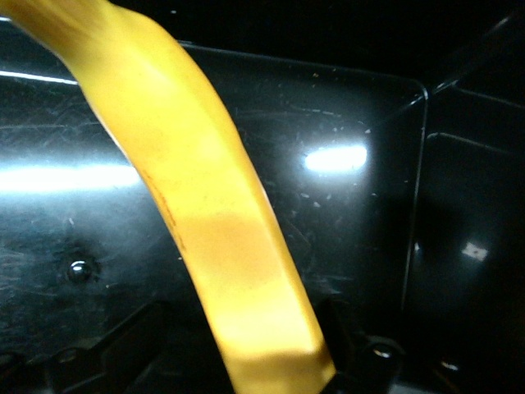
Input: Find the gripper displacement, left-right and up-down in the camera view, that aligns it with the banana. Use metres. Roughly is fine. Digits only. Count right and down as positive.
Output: (-0.02, -0.10)
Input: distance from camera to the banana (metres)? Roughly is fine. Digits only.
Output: 0.10
